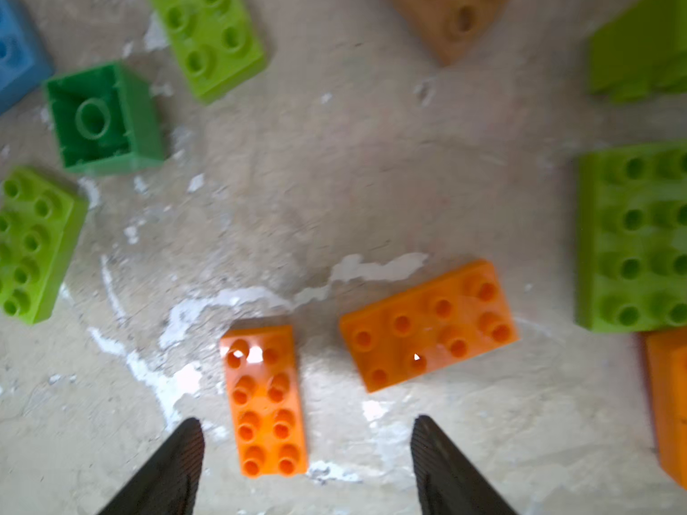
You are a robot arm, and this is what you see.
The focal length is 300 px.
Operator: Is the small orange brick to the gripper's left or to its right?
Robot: left
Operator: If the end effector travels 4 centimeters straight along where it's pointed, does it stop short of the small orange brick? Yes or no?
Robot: no
